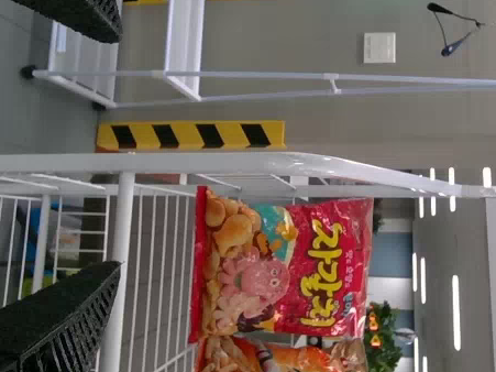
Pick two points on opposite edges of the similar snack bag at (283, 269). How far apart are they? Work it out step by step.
Physical span ≈ 20.7 cm
Opposite edges: (194, 264), (366, 275)
Apparent span = √((366 − 194)² + (275 − 264)²) = 172 px
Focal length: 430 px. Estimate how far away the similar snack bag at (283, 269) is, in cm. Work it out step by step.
Depth = focal length × physical span / apparent span = 430 × 20.7 / 172 = 51.8 cm
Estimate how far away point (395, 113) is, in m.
1.61
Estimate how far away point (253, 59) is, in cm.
175.8
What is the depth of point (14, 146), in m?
1.42
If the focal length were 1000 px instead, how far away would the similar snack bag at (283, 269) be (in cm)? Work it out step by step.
Depth = focal length × physical span / apparent span = 1000 × 20.7 / 172 = 120.3 cm
